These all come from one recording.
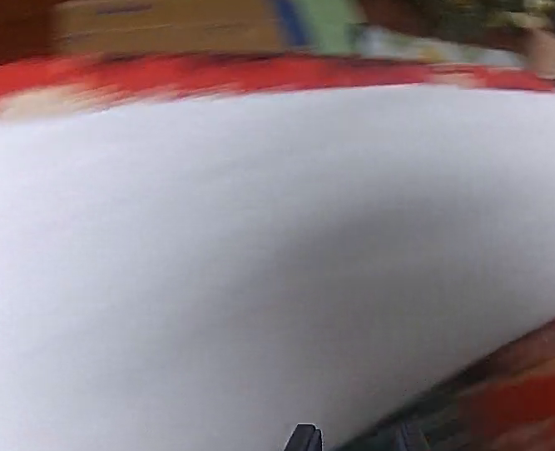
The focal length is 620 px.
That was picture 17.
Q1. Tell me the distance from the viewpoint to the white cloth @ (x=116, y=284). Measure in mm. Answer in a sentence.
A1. In camera coordinates, the white cloth @ (x=116, y=284) has a depth of 237 mm.

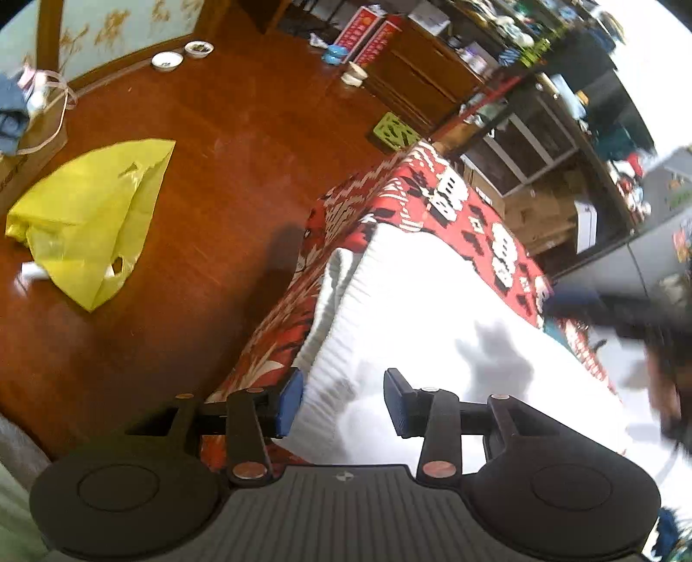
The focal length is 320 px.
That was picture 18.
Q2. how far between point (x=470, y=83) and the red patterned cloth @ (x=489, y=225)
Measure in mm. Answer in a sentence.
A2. The direct distance between point (x=470, y=83) and the red patterned cloth @ (x=489, y=225) works out to 1290 mm.

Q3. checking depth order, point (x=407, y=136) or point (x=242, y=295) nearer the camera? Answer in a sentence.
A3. Checking point (x=407, y=136) against point (x=242, y=295), the one with less depth is point (x=242, y=295).

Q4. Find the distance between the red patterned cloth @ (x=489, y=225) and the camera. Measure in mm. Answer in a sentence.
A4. The red patterned cloth @ (x=489, y=225) appears at a camera distance of 446 mm.

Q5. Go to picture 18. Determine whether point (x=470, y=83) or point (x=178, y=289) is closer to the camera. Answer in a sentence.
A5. Out of point (x=470, y=83) and point (x=178, y=289), closest to the camera is point (x=178, y=289).

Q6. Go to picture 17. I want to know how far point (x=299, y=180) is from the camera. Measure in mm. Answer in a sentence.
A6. Measured from the camera, point (x=299, y=180) is 291 mm away.

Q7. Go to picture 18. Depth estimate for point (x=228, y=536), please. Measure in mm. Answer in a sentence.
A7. From where the picture was taken, point (x=228, y=536) is about 41 mm away.

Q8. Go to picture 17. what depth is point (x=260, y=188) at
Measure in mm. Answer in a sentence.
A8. The depth at point (x=260, y=188) is 283 mm.

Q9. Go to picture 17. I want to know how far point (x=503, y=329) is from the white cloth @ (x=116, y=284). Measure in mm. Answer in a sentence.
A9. The straight-line distance between point (x=503, y=329) and the white cloth @ (x=116, y=284) is 173 mm.

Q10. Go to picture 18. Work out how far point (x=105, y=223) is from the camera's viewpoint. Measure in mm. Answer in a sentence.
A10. Relative to the camera, point (x=105, y=223) sits at a depth of 451 mm.

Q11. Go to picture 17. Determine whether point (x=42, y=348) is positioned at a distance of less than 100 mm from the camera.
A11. No.

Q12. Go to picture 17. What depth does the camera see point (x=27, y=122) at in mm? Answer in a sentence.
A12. The range from the camera to point (x=27, y=122) is 279 mm.

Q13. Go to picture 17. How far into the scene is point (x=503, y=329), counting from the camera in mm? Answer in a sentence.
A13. From the lens, point (x=503, y=329) is about 271 mm away.

